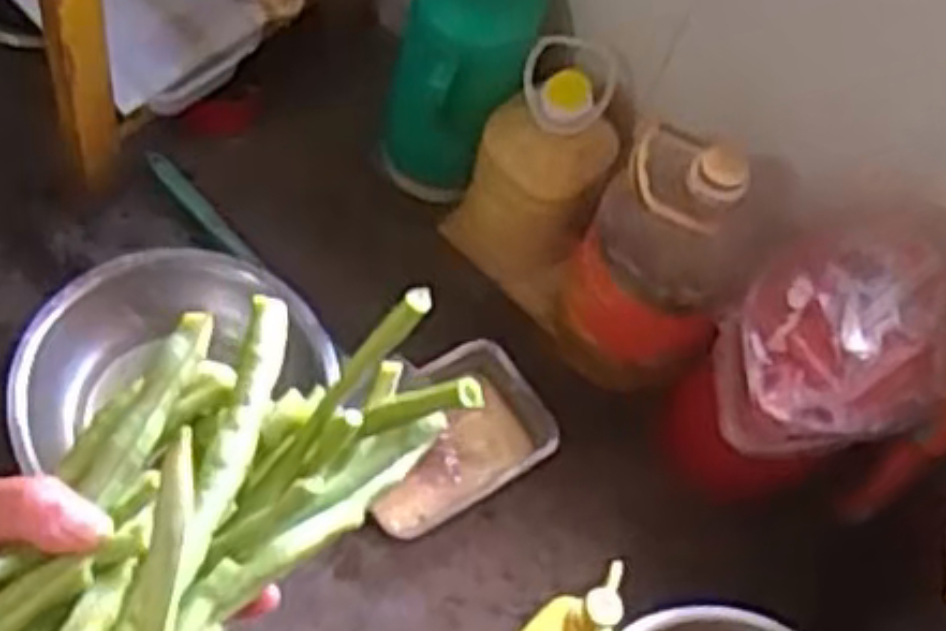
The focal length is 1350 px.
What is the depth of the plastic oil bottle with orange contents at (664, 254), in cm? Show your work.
Opposite edges: (698, 138), (605, 385)
True size ≈ 24.2 cm
Size in the image = √((698 - 605)² + (385 - 138)²) = 264 px
Depth = focal length × true size / size in the image = 1350 × 24.2 / 264 = 123.8 cm
